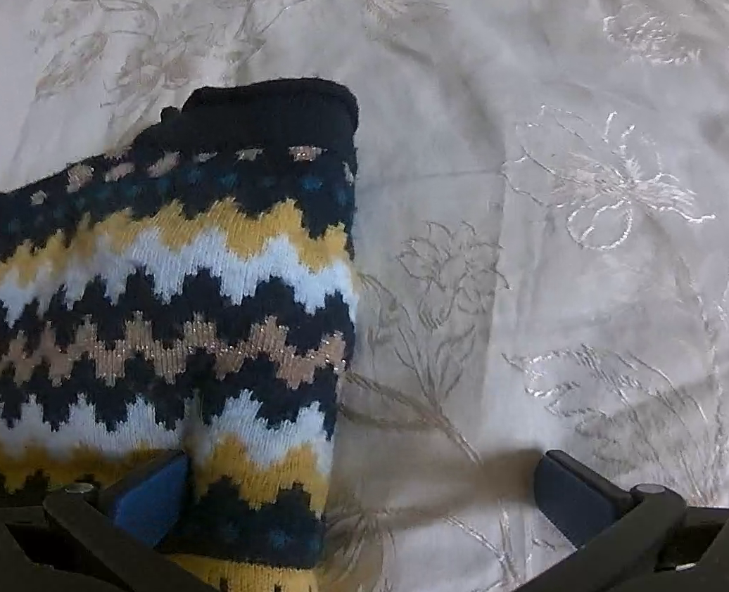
real distance the spot at (323, 190) to the spot at (421, 344): 5.3 cm
camera-nearest of the spot at (250, 34) and the spot at (323, 190): The spot at (323, 190)
the spot at (255, 454) depth value: 12.5 cm
viewer distance to the spot at (390, 28): 21.0 cm
true distance the spot at (647, 135) to the spot at (250, 34): 18.0 cm
the spot at (106, 100) camera depth: 21.9 cm
camera-to-spot at (421, 344) distance: 14.6 cm
